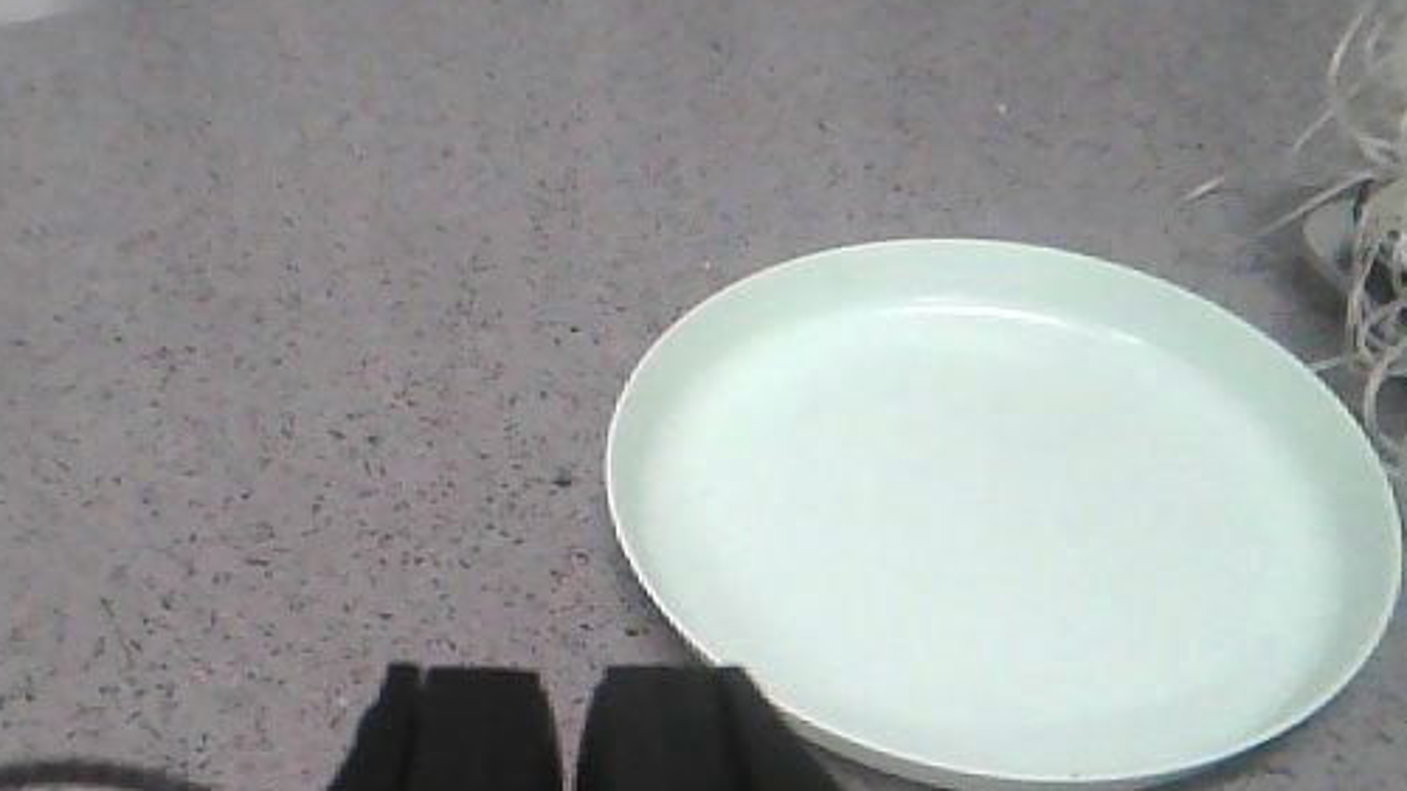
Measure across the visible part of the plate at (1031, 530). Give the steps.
True span ≈ 18.0 cm
Edges: (608, 439), (1394, 596)
Span in pixels = √((1394 - 608)² + (596 - 439)²) = 802 px
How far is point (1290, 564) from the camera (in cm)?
33.2
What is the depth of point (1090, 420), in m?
0.37
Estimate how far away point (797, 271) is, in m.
0.40
